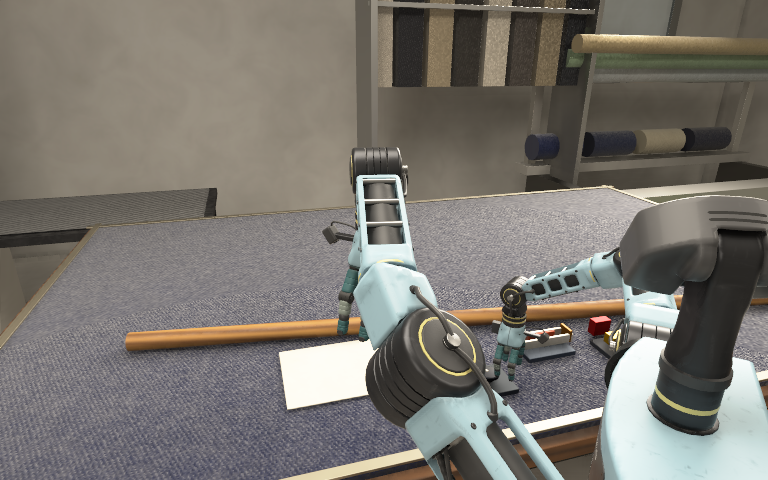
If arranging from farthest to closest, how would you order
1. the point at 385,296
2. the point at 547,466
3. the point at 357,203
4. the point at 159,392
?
the point at 159,392 → the point at 357,203 → the point at 385,296 → the point at 547,466

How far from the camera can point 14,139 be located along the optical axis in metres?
3.807

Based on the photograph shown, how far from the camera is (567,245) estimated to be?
228.7cm

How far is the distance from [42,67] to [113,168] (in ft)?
2.920

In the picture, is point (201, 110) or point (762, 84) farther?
point (762, 84)

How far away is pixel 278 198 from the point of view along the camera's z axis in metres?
4.573

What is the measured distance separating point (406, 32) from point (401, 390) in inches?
125.60

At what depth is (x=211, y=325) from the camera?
1582mm

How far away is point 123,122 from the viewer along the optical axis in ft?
13.064

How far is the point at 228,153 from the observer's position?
14.115 ft

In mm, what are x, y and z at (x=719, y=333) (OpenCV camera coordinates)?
(322, 90, 454)

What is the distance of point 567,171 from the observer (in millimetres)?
3925

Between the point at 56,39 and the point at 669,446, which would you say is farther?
the point at 56,39

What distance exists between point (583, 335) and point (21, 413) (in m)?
1.598

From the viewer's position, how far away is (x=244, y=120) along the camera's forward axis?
4.244 meters

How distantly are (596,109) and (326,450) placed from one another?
5196 mm

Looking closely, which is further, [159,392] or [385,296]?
[159,392]

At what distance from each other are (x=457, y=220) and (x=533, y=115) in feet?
6.234

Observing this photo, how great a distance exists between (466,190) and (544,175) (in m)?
1.125

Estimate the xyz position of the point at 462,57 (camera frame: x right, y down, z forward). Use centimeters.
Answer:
(56.0, -130.2, 338.3)

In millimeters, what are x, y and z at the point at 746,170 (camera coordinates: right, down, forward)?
(3530, -677, 4615)

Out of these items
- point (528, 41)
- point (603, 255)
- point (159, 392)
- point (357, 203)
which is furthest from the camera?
point (528, 41)

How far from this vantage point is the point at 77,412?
3.904 feet
